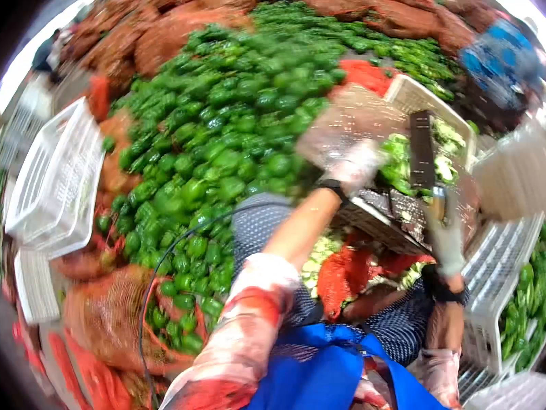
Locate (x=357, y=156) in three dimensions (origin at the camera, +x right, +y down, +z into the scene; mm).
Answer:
(150, -88, 347)

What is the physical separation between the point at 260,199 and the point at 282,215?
0.152 feet

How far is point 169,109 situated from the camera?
68.5cm

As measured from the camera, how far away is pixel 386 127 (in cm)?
46.2

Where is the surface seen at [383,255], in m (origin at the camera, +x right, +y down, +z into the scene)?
(0.385, 0.175, 0.649)

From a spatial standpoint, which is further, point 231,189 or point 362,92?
point 231,189

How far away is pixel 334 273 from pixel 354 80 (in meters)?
0.708

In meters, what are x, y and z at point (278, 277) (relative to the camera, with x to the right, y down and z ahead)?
(0.006, 0.092, 0.258)

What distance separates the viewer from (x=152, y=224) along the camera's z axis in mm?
689

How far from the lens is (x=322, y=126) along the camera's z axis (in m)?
0.475

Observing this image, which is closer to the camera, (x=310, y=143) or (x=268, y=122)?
(x=310, y=143)

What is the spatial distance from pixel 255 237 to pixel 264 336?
0.538ft

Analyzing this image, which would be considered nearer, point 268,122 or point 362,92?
point 362,92

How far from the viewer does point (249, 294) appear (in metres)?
0.226

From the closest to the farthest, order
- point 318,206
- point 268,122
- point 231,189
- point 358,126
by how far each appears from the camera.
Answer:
point 318,206, point 358,126, point 231,189, point 268,122

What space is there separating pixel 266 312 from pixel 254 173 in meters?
0.578

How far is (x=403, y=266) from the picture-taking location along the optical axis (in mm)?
675

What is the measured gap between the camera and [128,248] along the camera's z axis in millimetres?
708

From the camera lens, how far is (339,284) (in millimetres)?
633

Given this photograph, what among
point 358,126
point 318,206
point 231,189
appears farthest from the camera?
point 231,189

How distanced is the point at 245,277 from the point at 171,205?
49.1 centimetres

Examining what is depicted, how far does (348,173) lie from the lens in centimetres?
33.2

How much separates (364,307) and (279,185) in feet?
1.681
